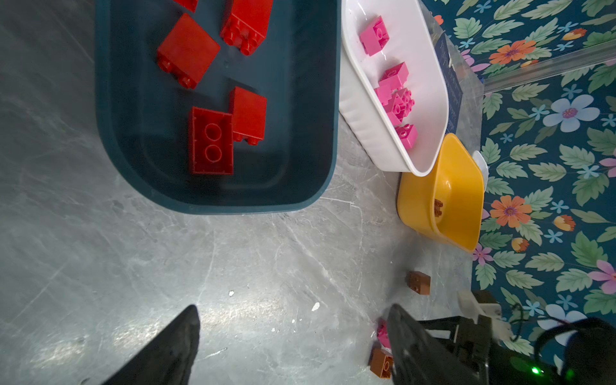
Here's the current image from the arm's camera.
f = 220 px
Query: How distant is point (197, 80) from point (81, 36), in centimeters? Just the number.
Result: 7.3
Query: Of point (197, 80) and point (355, 85), which has the smaller depth?
Result: point (197, 80)
Query: Am I right that point (393, 58) is closer to the camera than point (81, 36), or not? Answer yes or no.
Result: no
Query: What's the camera depth reading for point (138, 73), in centimeters? Just the number.
Result: 15.9
